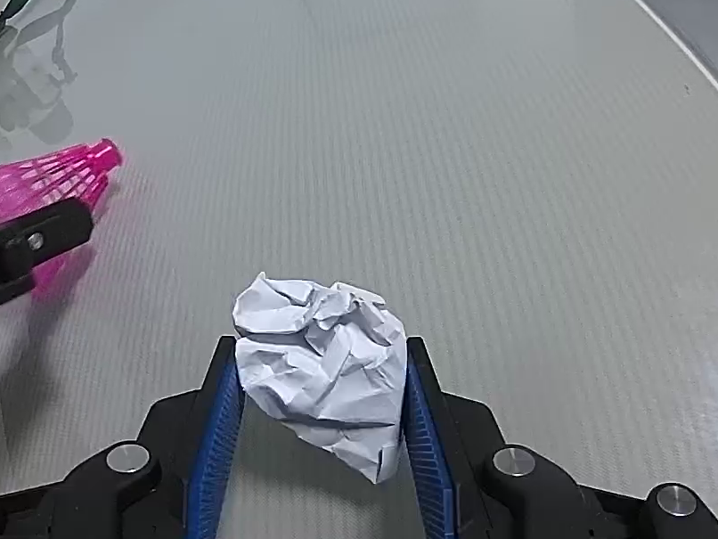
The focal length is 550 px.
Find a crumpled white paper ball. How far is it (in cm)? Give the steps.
Position in the image: (325, 371)
Endpoints: (308, 443), (327, 285)
Span in the image = sqrt((327 - 308)^2 + (443 - 285)^2) = 159 px
True span: about 3.4 cm
Distance = focal length * true span / span in the image = 550 * 3.4 / 159 = 11.8 cm
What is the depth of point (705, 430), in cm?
9.4
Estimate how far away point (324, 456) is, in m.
0.127
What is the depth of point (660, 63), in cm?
16.3
